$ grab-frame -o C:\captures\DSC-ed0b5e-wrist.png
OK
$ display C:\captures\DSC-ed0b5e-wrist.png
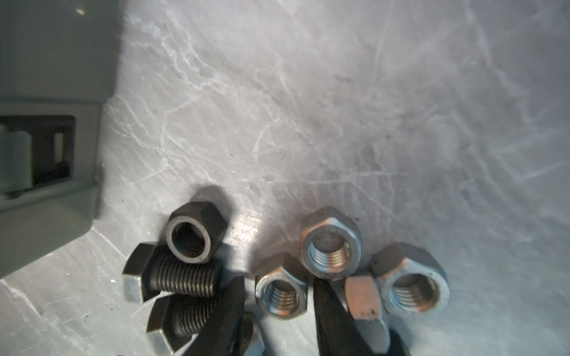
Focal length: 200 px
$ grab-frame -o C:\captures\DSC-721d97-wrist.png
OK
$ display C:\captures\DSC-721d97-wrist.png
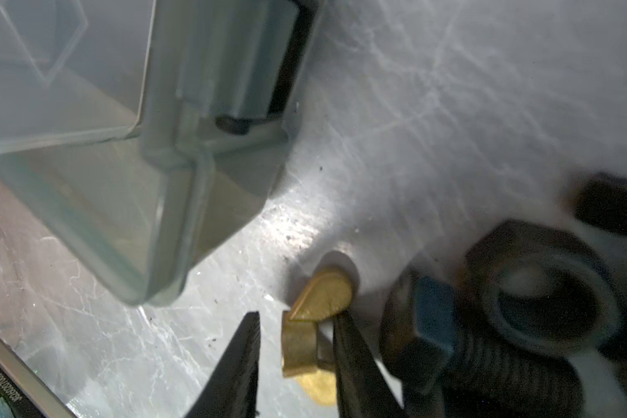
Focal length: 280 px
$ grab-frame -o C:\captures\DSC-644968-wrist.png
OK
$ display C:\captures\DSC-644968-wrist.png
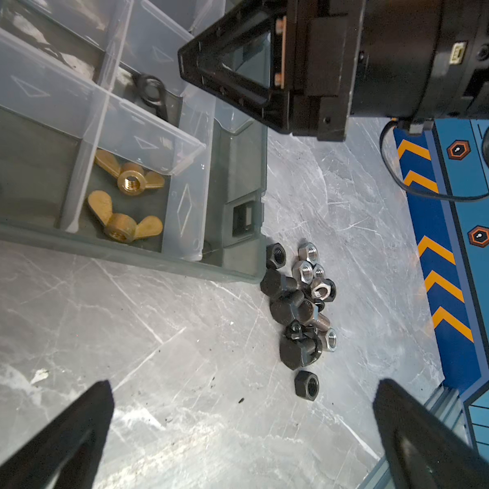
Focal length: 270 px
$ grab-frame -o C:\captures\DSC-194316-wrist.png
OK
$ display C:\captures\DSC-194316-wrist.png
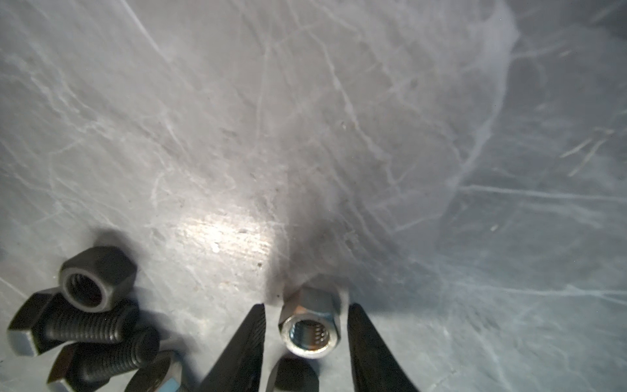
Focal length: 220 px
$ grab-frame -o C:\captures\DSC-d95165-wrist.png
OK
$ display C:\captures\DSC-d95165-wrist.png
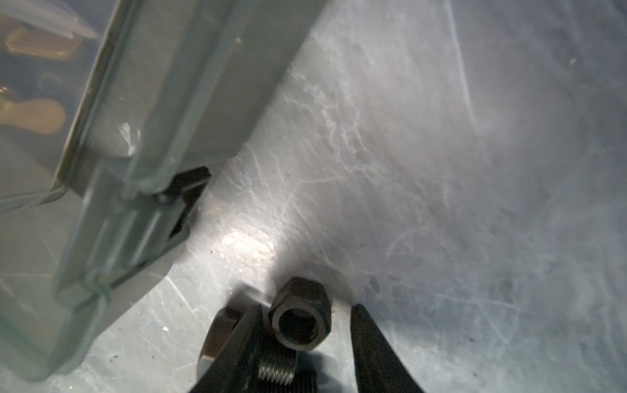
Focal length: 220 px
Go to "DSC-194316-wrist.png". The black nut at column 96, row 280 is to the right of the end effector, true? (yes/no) No.
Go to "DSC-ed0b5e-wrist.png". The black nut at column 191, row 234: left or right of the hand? The lateral correction needed for the black nut at column 191, row 234 is to the left.
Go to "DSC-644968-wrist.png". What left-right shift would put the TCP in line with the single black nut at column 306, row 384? The lateral offset of the single black nut at column 306, row 384 from the gripper fingertips is 6.2 centimetres right.
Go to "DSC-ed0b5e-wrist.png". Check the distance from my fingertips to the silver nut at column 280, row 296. The straight-line distance between the gripper tips and the silver nut at column 280, row 296 is 0.5 centimetres.
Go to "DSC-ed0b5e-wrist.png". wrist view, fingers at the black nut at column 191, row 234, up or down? To point right at the black nut at column 191, row 234, the image-frame shift for the gripper is up.
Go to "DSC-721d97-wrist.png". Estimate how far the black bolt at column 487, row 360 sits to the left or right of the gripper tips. The left/right displacement of the black bolt at column 487, row 360 relative to the tool tip is 4.4 centimetres right.
